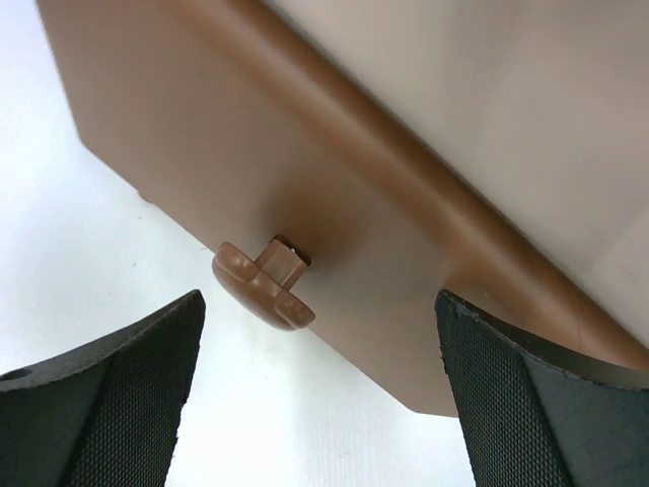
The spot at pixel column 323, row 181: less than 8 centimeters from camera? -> No
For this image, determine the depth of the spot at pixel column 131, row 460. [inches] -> Approx. 3.7 inches
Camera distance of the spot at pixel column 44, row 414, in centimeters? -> Approx. 6.5 centimeters
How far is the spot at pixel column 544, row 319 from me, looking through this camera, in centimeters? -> Approx. 11.6 centimeters
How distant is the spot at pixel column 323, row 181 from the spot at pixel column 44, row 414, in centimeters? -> Approx. 9.6 centimeters
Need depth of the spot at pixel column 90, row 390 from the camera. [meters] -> Approx. 0.078 meters
